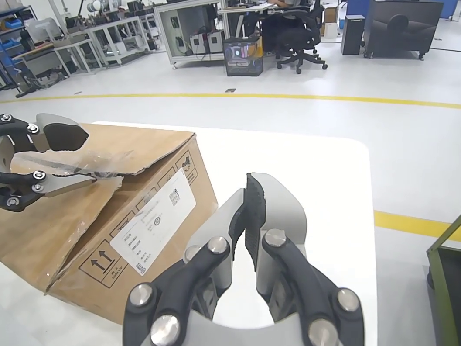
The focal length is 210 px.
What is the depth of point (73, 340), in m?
0.280
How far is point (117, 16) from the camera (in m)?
4.032
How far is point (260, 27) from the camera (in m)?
2.854
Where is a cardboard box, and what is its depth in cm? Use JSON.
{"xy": [59, 243], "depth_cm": 18.8}
